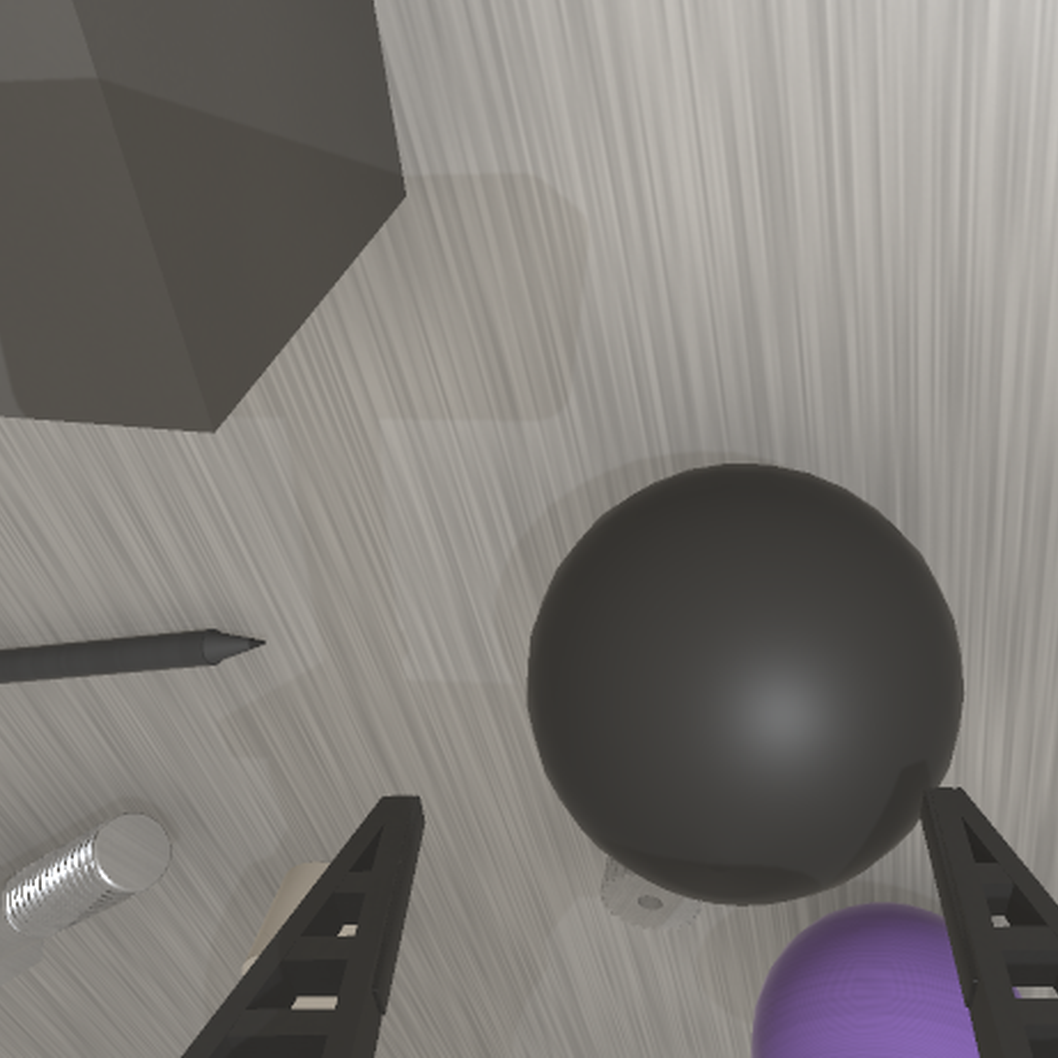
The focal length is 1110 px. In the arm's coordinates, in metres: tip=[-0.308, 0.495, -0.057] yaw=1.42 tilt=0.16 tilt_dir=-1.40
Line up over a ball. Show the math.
Ball: pixel (744, 685)
Where the gripper would land: (674, 793)
Gap right in the image ≈ 0.008 m
Gap up in the image ≈ 0.013 m
Image right, in the arm's axes = (cos(yaw), sin(yaw)) = (cos(1.42), sin(1.42)) = (0.150, 0.989)
Image up, in the arm's axes = (-sin(yaw), cos(yaw)) = (-0.989, 0.150)
Move = gap right × image right + gap up × image up = 0.008 × (0.150, 0.989) + 0.013 × (-0.989, 0.150) = (-0.012, 0.010) m
Target = tip + move = (-0.308, 0.495) + (-0.012, 0.010) = (-0.320, 0.505) m
Distance to move = √((-0.012)² + 0.010²) = 0.016 m
Lined up before the move (within 0.02 m)? 0.016 < 0.02, so yes
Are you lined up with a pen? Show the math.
Pen: pixel (88, 659)
Where the gripper would land: (674, 793)
Gap right in the image ≈ -0.136 m
Gap up in the image ≈ -0.054 m, ignoring height (the point only appears above the landing spot because of the viewpoint)
Image right, in the arm's axes = (cos(yaw), sin(yaw)) = (cos(1.42), sin(1.42)) = (0.150, 0.989)
Image up, in the arm's axes = (-sin(yaw), cos(yaw)) = (-0.989, 0.150)
Move = gap right × image right + gap up × image up = -0.136 × (0.150, 0.989) + (-0.054) × (-0.989, 0.150) = (0.033, -0.143) m
Target = tip + move = (-0.308, 0.495) + (0.033, -0.143) = (-0.275, 0.352) m
Distance to move = √(0.033² + (-0.143)²) = 0.147 m
Lined up (within 0.02 m)? 0.147 ≥ 0.02, so no
